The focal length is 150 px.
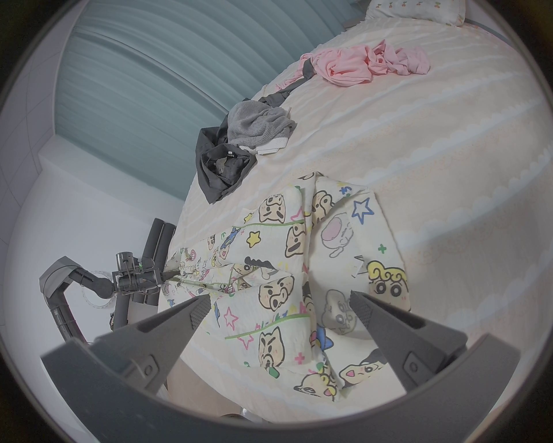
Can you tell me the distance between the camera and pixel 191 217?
609mm

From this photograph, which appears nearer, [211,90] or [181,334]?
[181,334]

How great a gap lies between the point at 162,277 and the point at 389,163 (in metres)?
0.57

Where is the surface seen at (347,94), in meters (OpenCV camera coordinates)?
(0.142, -0.254, 0.221)

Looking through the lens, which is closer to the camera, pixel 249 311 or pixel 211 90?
pixel 249 311

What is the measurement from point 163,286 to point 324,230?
18.98 inches

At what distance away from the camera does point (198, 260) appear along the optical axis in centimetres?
32.9

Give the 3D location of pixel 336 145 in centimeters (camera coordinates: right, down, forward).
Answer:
(8.8, -11.1, 19.1)

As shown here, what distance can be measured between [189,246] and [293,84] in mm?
698

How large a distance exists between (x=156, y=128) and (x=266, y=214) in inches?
78.17

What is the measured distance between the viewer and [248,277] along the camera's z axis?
198 millimetres

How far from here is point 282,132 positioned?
0.942ft

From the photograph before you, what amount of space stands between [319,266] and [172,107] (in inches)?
73.82

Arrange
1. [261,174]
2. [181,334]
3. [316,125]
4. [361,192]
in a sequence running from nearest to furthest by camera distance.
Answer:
[181,334] → [361,192] → [316,125] → [261,174]

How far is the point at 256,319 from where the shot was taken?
0.14m

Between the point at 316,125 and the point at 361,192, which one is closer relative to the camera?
the point at 361,192

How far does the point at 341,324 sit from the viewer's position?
0.362 ft

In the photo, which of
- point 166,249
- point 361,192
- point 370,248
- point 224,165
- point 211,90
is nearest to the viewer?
point 370,248

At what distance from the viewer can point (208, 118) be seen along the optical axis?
1255 mm

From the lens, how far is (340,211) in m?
0.16

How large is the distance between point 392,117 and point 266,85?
1067 millimetres

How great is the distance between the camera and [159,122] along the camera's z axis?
1.17 metres

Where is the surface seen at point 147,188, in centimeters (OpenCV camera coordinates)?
(-196.7, -51.1, 180.5)
